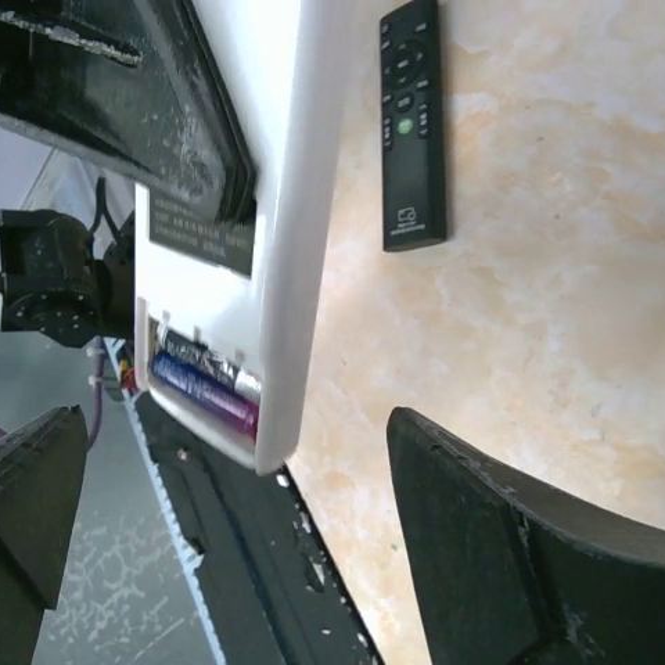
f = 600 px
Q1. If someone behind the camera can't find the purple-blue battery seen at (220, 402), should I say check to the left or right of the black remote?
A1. left

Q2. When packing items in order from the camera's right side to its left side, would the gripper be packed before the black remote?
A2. no

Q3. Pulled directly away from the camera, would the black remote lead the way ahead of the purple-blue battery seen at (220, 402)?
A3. yes

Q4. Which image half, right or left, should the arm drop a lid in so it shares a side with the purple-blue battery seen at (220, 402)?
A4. left

